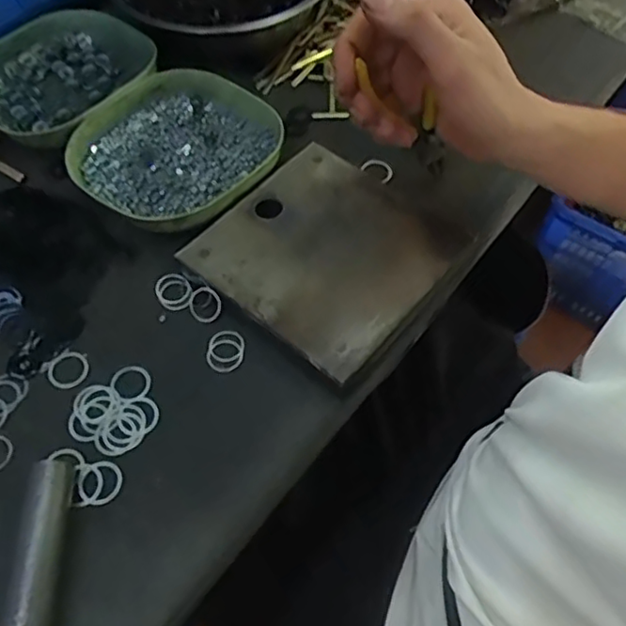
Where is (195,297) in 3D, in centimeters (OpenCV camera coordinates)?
(-8.0, -1.1, 43.1)

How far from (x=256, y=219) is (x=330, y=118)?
15.0cm

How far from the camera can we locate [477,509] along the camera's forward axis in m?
0.405

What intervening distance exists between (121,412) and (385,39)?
0.924 feet

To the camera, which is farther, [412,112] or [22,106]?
[22,106]

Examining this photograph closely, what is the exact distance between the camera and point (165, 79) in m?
0.523

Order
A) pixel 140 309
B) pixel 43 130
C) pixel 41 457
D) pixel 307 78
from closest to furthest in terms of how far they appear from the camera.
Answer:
pixel 41 457 < pixel 140 309 < pixel 43 130 < pixel 307 78

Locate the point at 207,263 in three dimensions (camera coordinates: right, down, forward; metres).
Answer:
(-0.072, -0.033, 0.428)

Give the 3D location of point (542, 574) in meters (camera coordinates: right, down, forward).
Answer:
(0.119, 0.135, 0.327)

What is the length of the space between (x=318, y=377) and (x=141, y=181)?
0.218 metres

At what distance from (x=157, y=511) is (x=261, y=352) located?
4.58 inches

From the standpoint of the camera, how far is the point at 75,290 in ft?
1.444

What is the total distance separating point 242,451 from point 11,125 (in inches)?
12.71

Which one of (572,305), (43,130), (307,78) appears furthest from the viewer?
(572,305)

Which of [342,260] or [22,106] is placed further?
[22,106]

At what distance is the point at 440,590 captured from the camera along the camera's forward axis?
1.448ft

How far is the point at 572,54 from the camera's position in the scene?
0.598m

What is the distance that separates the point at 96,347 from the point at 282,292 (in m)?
0.127

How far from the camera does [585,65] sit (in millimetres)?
594

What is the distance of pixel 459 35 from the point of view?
0.373 metres

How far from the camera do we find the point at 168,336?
16.74 inches

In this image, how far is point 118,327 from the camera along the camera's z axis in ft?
1.390

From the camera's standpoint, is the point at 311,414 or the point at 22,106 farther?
the point at 22,106
